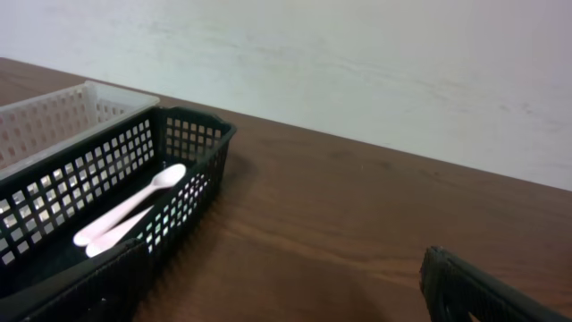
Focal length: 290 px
The white spoon at [84, 233]: nearer than 20 inches to the end effector's fingertips?
Yes.

What's the left-right separation from the fingertips to the white basket at [42, 120], in inches?
Just about 12 inches to the left.

How far apart sideways are the gripper tips and the black basket at [58, 193], and in what direction, in inches?
Maybe 8 inches to the left.

How far does the TCP still need to travel forward to reach the level of the black basket at [58, 193], in inches?
Approximately 6 inches.

